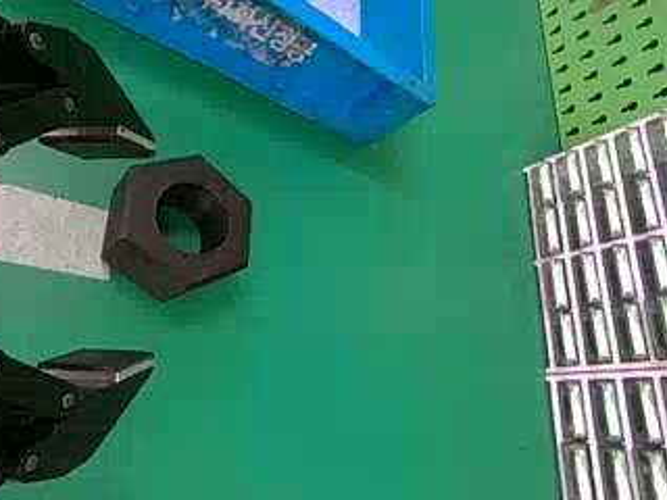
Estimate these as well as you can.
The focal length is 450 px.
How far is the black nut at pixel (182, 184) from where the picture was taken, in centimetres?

30.4cm

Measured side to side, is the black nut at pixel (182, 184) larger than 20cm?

no

